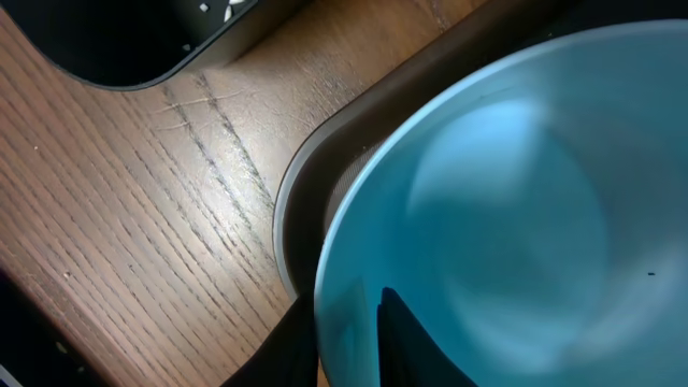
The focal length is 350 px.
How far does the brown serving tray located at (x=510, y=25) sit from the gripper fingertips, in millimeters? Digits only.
92
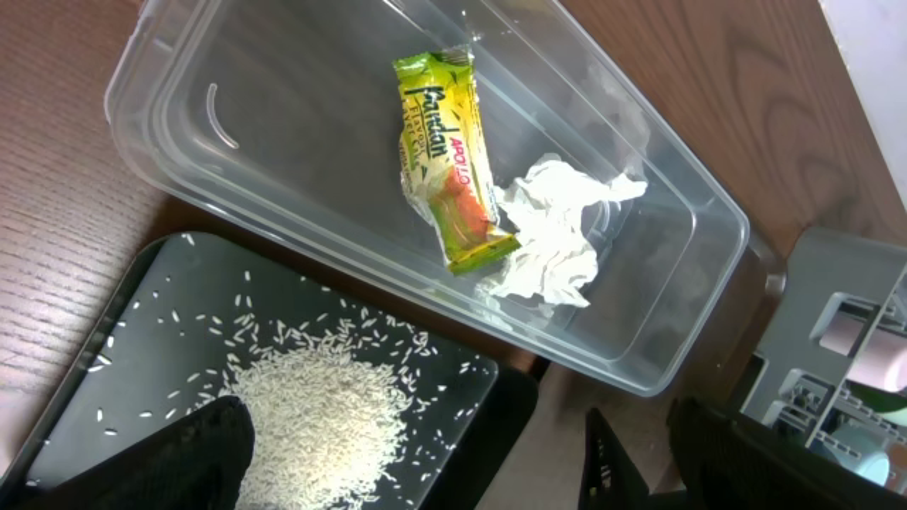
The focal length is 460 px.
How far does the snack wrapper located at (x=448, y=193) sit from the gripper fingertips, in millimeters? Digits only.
193
